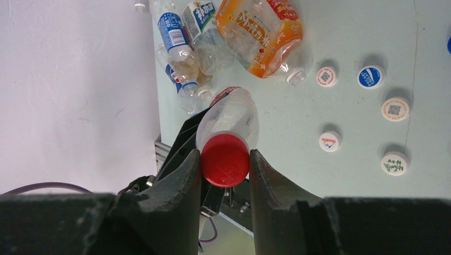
> With a depth crop keeping only points farther than some threshold, which of the blue label seen at (173, 33) or the bottle seen at (229, 127) could be kept while the other is removed?
the blue label
> With focus locked on the bottle seen at (229, 127), does the blue label seen at (173, 33) sit behind the focus or in front of the focus?
behind the focus
